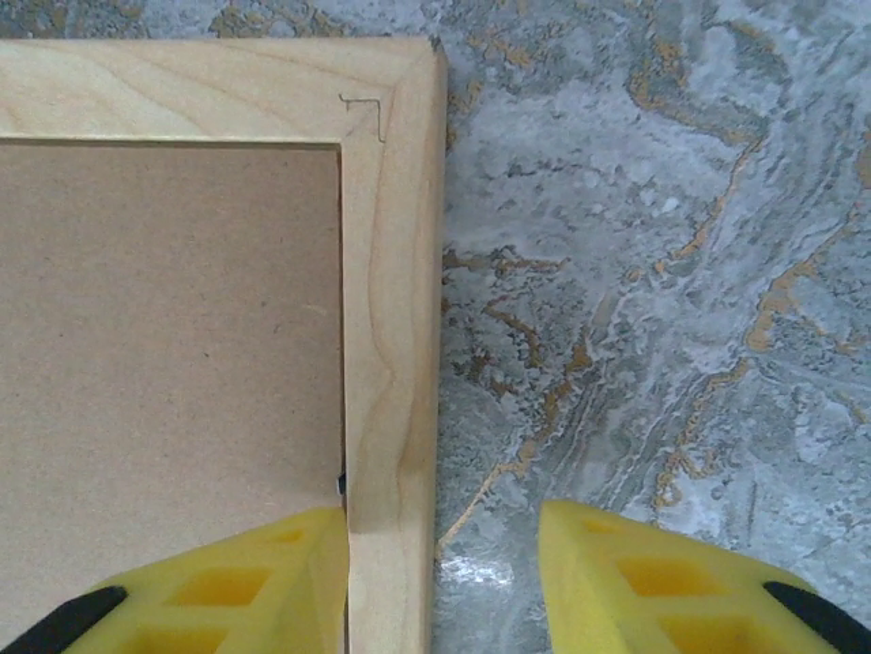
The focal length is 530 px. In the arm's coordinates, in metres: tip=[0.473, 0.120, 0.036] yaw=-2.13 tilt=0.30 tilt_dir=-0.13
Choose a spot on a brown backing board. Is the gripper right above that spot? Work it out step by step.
Brown backing board: at (165, 341)
Going straight down, the gripper lands at: (453, 483)
Error right in the picture ~ -0.054 m
Error up in the picture ~ 0.032 m
Picture right, in the arm's axes = (cos(yaw), sin(yaw)) = (cos(-2.13), sin(-2.13)) = (-0.531, -0.848)
Picture up, in the arm's axes = (-sin(yaw), cos(yaw)) = (0.848, -0.531)
Move = error right * picture right + error up * picture up = -0.054 * (-0.531, -0.848) + 0.032 * (0.848, -0.531) = (0.056, 0.029) m
Target = tip + move = (0.473, 0.120) + (0.056, 0.029) = (0.529, 0.149) m
Length of the move = sqrt(0.056**2 + 0.029**2) = 0.063 m
Lined up (within 0.02 m)? 0.063 >= 0.02, so no
